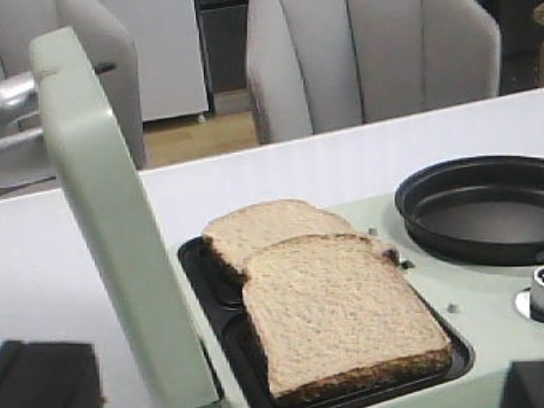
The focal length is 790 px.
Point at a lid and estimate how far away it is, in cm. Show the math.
Pixel: (87, 150)
Edge pixels: (83, 236), (150, 209)
Size in the image = √((150 - 83)² + (236 - 209)²) = 72 px
Actual size ≈ 3.1 cm
Distance = focal length × actual size / size in the image = 790 × 3.1 / 72 = 34.0 cm
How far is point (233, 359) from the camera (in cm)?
48.2
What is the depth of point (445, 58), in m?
1.46
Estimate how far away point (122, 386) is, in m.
0.56
